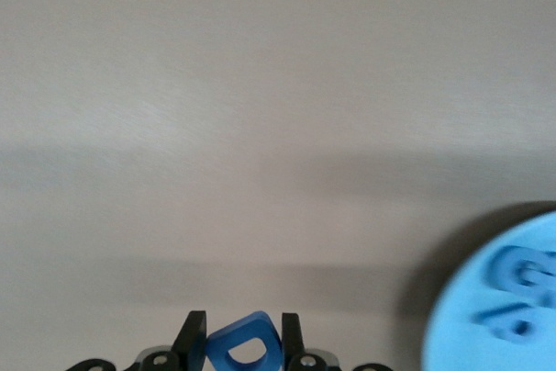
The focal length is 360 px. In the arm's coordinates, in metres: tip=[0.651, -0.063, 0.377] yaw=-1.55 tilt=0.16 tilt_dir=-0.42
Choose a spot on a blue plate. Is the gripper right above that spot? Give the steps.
Blue plate: at (489, 345)
Spot straight below the gripper: (242, 301)
Gap right in the image ≈ 0.167 m
Gap up in the image ≈ -0.029 m
Image right, in the arm's axes = (cos(yaw), sin(yaw)) = (cos(-1.55), sin(-1.55)) = (0.021, -1.000)
Image up, in the arm's axes = (-sin(yaw), cos(yaw)) = (1.000, 0.021)
Move = gap right × image right + gap up × image up = 0.167 × (0.021, -1.000) + (-0.029) × (1.000, 0.021) = (-0.025, -0.168) m
Target = tip + move = (0.651, -0.063) + (-0.025, -0.168) = (0.626, -0.231) m
Distance to move = √((-0.025)² + (-0.168)²) = 0.170 m
Lined up (within 0.02 m)? 0.170 ≥ 0.02, so no
